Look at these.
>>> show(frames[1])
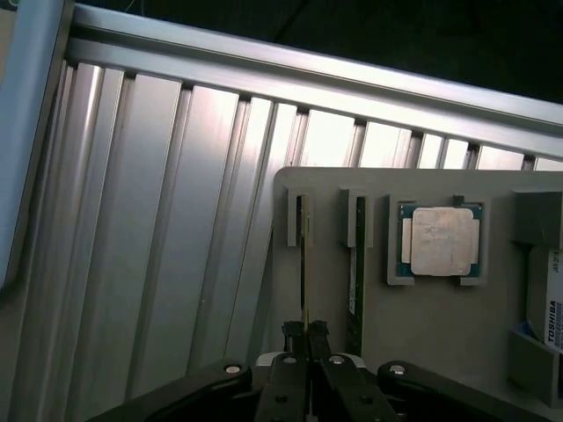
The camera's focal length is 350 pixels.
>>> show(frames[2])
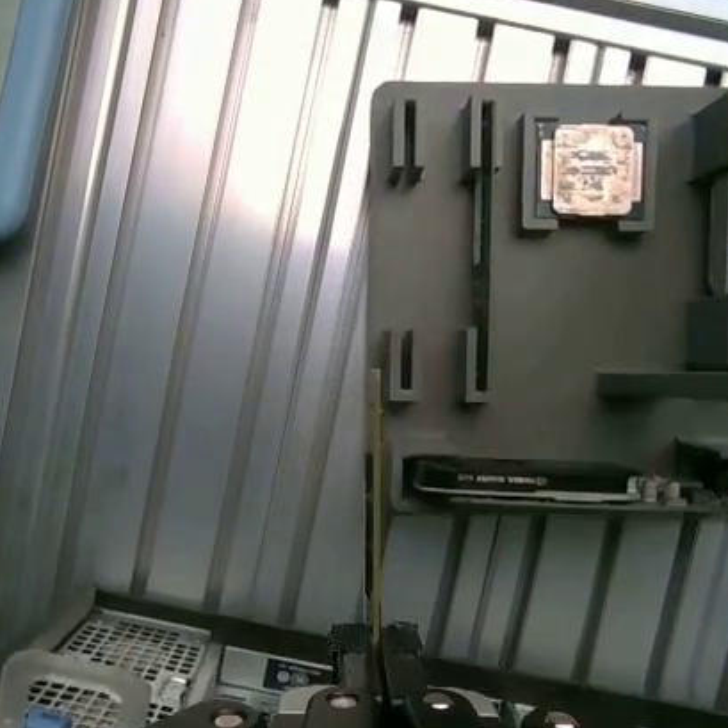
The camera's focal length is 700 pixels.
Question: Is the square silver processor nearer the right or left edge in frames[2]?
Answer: Right.

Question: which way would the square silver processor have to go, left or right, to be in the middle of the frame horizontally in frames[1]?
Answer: Left.

